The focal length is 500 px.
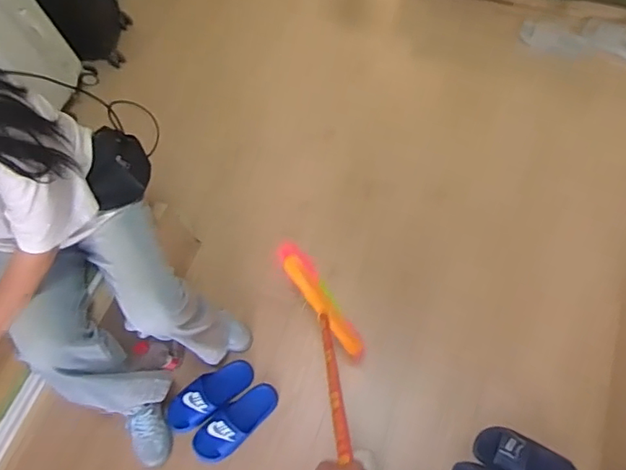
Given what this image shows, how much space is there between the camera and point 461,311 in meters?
1.676

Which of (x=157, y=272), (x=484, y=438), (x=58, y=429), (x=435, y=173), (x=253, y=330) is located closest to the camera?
(x=157, y=272)

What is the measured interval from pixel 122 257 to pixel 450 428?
107.4cm

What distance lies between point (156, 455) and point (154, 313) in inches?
21.40

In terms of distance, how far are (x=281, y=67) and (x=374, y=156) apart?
761 millimetres

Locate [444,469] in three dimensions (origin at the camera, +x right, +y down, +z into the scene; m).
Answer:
(0.392, 0.699, 1.471)

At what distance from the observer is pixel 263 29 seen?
243.6 cm

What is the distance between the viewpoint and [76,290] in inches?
51.41

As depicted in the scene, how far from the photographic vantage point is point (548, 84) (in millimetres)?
2243

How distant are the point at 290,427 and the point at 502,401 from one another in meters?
0.666

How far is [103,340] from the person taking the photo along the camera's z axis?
49.26 inches

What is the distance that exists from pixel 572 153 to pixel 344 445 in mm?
2070

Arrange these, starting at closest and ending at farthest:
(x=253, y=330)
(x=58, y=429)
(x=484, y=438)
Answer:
(x=58, y=429)
(x=484, y=438)
(x=253, y=330)

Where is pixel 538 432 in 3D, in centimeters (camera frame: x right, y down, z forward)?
(69.1, 60.2, 149.5)

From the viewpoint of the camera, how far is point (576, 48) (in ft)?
7.079

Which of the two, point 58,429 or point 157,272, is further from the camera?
point 58,429

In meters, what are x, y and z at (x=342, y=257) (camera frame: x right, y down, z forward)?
(0.107, 0.079, 1.783)

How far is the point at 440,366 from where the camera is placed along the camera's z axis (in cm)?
156.8

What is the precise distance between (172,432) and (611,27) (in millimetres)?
2334

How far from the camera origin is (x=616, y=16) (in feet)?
6.769

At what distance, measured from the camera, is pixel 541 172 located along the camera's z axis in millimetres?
2325

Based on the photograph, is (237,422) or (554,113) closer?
(237,422)

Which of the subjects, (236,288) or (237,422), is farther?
(236,288)
